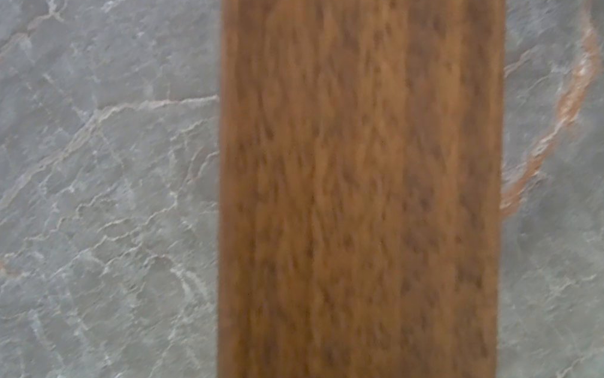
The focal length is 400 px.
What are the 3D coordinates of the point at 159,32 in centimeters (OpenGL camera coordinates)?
(-5.4, 5.5, -17.0)

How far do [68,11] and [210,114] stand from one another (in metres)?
0.07

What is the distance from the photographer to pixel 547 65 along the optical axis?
13.5 centimetres

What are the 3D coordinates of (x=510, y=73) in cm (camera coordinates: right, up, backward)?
(7.3, 3.7, -13.8)

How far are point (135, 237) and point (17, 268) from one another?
5.4 cm

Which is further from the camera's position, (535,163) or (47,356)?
(47,356)

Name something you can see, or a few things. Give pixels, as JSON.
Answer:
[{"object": "stand", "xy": [360, 198]}]

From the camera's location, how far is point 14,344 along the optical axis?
175 millimetres

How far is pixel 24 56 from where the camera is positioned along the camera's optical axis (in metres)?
0.18

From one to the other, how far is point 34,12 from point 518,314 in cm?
21.7

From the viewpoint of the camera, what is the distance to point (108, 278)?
0.17m

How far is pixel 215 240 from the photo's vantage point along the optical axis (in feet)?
0.52

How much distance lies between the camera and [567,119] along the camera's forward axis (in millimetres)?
132

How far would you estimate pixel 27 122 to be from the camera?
0.594 ft

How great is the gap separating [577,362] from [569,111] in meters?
0.08

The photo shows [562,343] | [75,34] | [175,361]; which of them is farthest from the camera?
[75,34]

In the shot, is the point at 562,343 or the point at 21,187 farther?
the point at 21,187

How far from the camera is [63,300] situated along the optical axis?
17.1 centimetres
